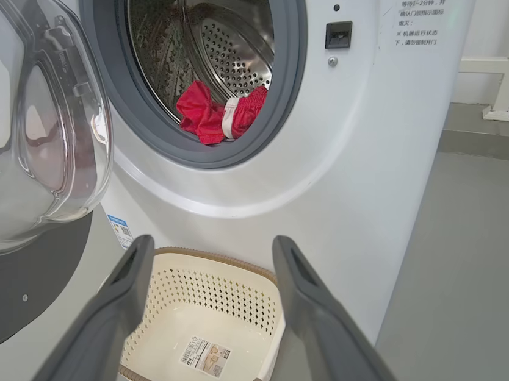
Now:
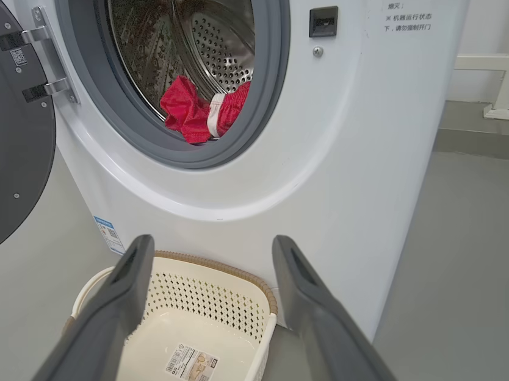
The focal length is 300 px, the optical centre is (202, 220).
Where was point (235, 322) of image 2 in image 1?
[247, 315]
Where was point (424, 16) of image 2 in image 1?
[431, 32]
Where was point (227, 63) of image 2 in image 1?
[235, 66]
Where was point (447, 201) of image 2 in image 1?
[448, 200]
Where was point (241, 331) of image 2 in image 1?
[252, 323]
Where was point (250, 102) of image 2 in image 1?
[267, 107]
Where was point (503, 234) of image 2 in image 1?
[502, 231]
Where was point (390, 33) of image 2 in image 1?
[400, 47]
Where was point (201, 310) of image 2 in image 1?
[213, 304]
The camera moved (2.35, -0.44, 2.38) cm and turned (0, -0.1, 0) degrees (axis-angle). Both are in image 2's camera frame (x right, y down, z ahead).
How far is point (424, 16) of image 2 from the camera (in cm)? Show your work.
Same point in image 1: (431, 32)
Lens distortion: too large to triangulate
Depth by eye ≈ 18.9 cm
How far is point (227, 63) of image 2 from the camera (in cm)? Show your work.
Same point in image 1: (235, 66)
Lens distortion: small
Corrected for the turn = (235, 66) rotated by (0, 0.1, 0) degrees = (236, 66)
Parallax in x = 236 - 227 = 9 px, too small to triangulate
Depth by eye ≈ 69.4 cm
